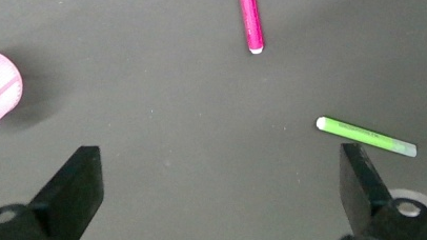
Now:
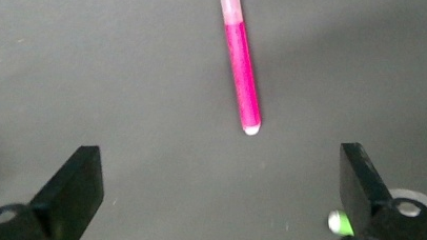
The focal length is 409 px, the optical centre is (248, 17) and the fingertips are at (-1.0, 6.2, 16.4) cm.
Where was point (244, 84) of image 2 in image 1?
[250, 15]
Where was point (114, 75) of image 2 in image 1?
[150, 11]
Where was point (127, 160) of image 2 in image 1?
[161, 78]
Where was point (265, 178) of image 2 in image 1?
[267, 89]
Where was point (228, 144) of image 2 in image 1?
[238, 62]
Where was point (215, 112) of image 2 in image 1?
[228, 38]
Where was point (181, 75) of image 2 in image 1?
[202, 10]
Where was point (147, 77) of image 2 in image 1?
[176, 12]
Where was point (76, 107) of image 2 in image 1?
[121, 38]
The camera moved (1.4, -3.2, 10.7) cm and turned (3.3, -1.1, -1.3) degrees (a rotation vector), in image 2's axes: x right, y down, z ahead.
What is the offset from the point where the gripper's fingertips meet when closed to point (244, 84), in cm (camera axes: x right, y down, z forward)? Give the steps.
Match in image 1: (250, 15)
Lens distortion: small
Corrected for the turn = (250, 15) rotated by (-3.3, 1.1, 1.3) degrees = (258, 39)
Shift in y = 39 − 84 = -45 px
Pixels from centre = 39 − 17 = 22 px
Depth = (focal length × move down − pixels from centre × move ahead) ÷ shift = (409 × (-3.2) − 22 × 10.7) ÷ (-45) = (-1308.8 − 235.4) ÷ (-45) = -1544.2 ÷ (-45) = 34.3 cm
Right of the camera = (x − centre x) × depth ÷ focal length = (244 − 248) × 34.3 ÷ 409 = -0.3 cm
Down from the camera = (y − centre y) × depth ÷ focal length = (84 − 17) × 34.3 ÷ 409 = 5.6 cm
From the fingertips = (right, down, depth) − fingertips = (-0.3, 5.6, 34.3) − (-1.0, 6.2, 16.4) = (0.7, -0.6, 17.9) cm
Between the fingers? no
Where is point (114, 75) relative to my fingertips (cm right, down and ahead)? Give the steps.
Match in image 1: (150, 11)
Lens distortion: small
Corrected for the turn = (150, 11) rotated by (-3.3, 1.1, 1.3) degrees = (158, 32)
Shift in x = 158 − 114 = 44 px
Pixels from centre = 158 − 248 = -90 px
Depth = (focal length × move right − pixels from centre × move ahead) ÷ shift = (409 × 1.4 − (-90) × 10.7) ÷ 44 = (572.6 − (-963)) ÷ 44 = 1535.6 ÷ 44 = 34.9 cm
Right of the camera = (x − centre x) × depth ÷ focal length = (114 − 248) × 34.9 ÷ 409 = -11.4 cm
Down from the camera = (y − centre y) × depth ÷ focal length = (75 − 17) × 34.9 ÷ 409 = 4.9 cm
From the fingertips = (right, down, depth) − fingertips = (-11.4, 4.9, 34.9) − (-1.0, 6.2, 16.4) = (-10.4, -1.3, 18.5) cm
Between the fingers? no
